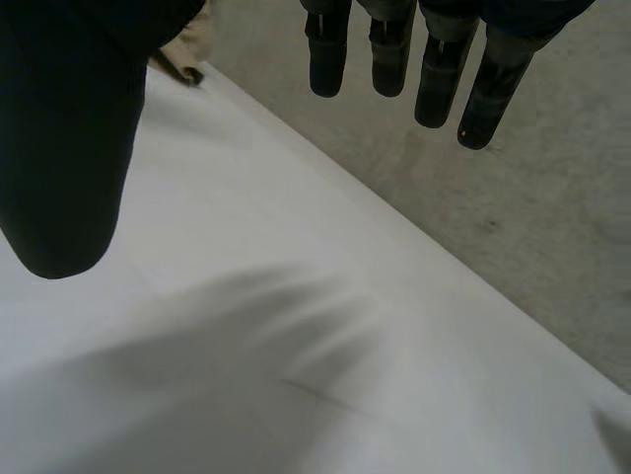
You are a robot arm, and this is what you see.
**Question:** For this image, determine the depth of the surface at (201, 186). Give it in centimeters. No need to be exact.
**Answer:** It's roughly 31 centimeters from the lens.

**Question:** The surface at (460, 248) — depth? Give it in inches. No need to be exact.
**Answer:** Approximately 25 inches.

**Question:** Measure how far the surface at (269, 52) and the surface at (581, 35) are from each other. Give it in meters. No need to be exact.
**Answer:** 0.55 meters

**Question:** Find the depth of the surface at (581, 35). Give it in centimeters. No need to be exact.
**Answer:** It's roughly 54 centimeters from the lens.

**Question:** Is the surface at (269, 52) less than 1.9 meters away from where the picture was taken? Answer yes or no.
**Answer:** yes

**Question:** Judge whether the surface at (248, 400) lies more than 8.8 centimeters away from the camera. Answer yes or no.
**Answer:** yes

